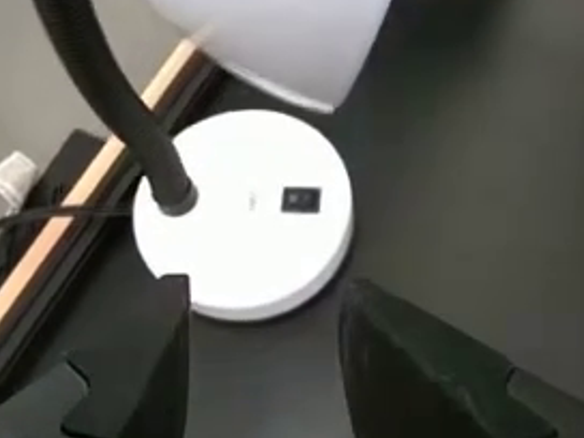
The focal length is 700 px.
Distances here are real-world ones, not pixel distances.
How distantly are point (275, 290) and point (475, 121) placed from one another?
6.71 inches

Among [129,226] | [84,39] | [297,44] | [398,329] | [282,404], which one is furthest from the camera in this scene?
[129,226]

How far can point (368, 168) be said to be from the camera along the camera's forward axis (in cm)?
44.7

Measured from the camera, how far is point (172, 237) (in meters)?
0.41

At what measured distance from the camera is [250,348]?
15.92 inches

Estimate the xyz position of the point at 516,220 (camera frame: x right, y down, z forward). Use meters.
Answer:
(0.126, 0.000, 0.417)

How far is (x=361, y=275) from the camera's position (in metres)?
0.41

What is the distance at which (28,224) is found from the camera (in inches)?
17.69

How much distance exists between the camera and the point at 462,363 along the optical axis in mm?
79

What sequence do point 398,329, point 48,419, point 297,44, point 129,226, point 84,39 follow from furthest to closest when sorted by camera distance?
point 129,226
point 84,39
point 297,44
point 398,329
point 48,419

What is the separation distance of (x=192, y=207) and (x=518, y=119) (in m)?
0.21

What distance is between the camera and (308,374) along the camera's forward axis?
0.39 m

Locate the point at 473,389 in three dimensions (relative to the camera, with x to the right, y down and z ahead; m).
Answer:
(0.018, 0.017, 0.073)

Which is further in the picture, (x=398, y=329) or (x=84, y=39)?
(x=84, y=39)

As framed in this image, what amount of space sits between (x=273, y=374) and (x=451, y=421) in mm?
332

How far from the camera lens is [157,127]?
35.6cm

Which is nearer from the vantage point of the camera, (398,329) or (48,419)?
(48,419)

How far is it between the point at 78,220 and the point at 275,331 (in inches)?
5.79

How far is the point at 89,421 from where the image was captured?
61mm

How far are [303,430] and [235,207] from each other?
12.9cm

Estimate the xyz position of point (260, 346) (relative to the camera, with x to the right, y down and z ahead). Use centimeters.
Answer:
(-1.9, 7.3, 40.4)

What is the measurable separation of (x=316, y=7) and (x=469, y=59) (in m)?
0.36

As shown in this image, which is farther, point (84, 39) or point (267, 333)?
point (267, 333)
